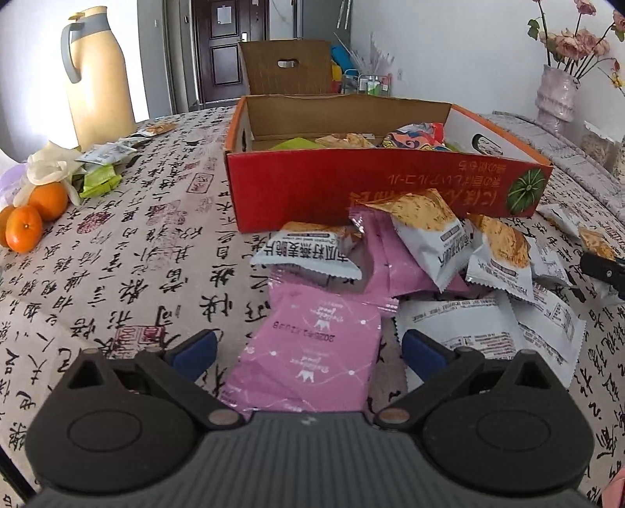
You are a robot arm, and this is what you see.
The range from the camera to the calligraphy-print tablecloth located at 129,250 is 21.7 cm.
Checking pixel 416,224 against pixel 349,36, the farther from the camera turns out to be pixel 349,36.
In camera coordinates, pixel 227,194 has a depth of 28.2 cm.
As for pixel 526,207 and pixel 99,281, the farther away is pixel 526,207.
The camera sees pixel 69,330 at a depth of 15.2 cm.
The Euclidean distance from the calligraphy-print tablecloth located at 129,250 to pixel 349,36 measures 318.1 cm.
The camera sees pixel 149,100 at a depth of 210.6 cm.
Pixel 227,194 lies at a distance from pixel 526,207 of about 32.7 cm.
